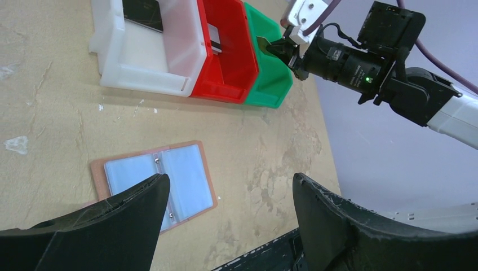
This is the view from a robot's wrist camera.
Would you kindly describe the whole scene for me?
A wooden table holds a row of white, red and green bins, with a brown-edged object with two pale panels lying nearby. A black and white robot arm reaches in from the right towards the green bin. Two dark gripper fingers are visible at the bottom of the view.

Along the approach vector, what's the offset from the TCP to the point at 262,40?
37.5 centimeters.

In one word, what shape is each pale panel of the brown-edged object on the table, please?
Rectangular

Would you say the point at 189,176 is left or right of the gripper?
left

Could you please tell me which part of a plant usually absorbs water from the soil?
The roots usually absorb water from the soil.

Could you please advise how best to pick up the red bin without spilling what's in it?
Keep it level and lift gently.

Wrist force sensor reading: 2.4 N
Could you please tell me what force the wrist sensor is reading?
The wrist force sensor is reading 2.4 N.

